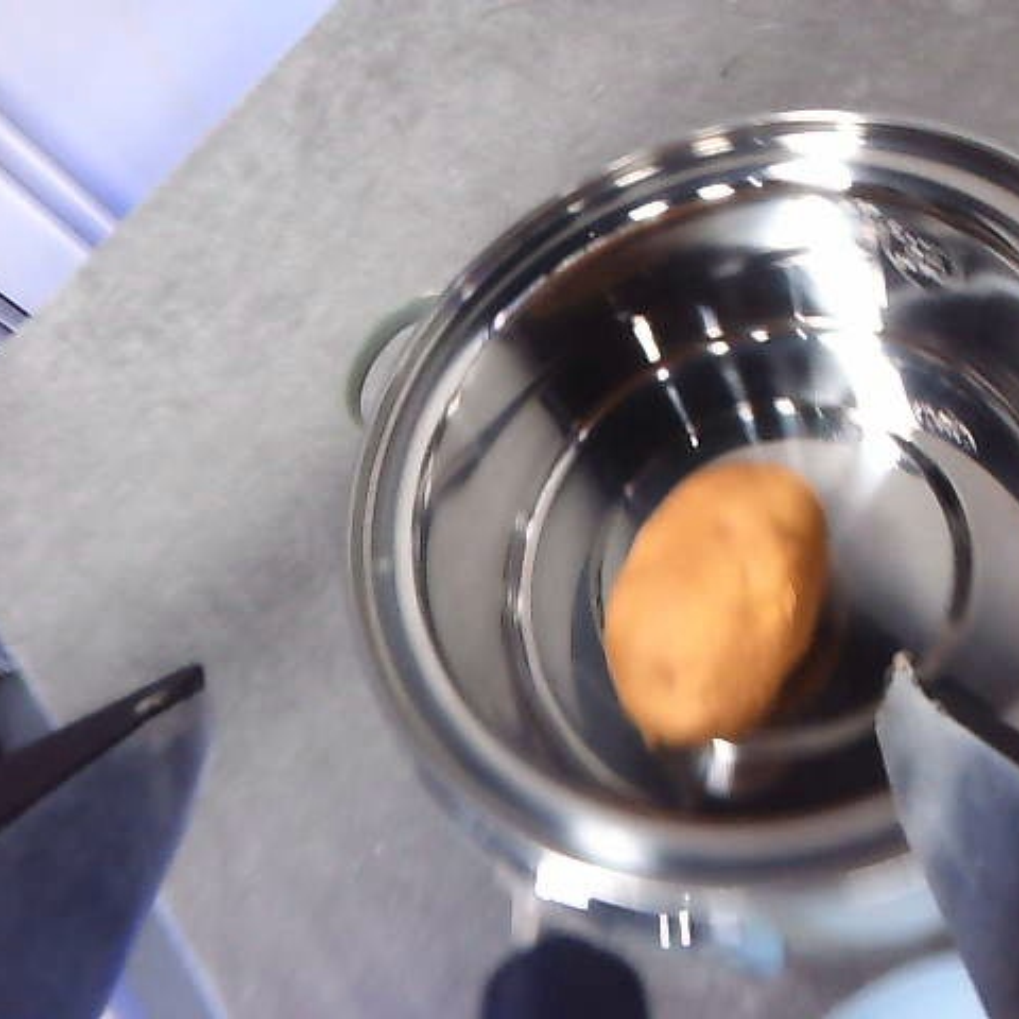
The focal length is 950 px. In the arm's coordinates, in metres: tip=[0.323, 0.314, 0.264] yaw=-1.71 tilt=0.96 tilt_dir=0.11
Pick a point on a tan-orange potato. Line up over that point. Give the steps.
Tan-orange potato: at (722, 601)
Going straight down, the gripper lands at: (704, 853)
Offset right in the picture ≈ 0.007 m
Offset up in the picture ≈ 0.075 m
Picture right, in the arm's axes = (cos(yaw), sin(yaw)) = (cos(-1.71), sin(-1.71)) = (-0.139, -0.990)
Picture up, in the arm's axes = (-sin(yaw), cos(yaw)) = (0.990, -0.139)
Move = offset right · picture right + offset up · picture up = 0.007 · (-0.139, -0.990) + 0.075 · (0.990, -0.139) = (0.073, -0.017) m
Target = tip + move = (0.323, 0.314) + (0.073, -0.017) = (0.396, 0.297) m
Distance to move = √(0.073² + (-0.017)²) = 0.075 m
Lined up before moving (within 0.02 m)? 0.075 ≥ 0.02, so no
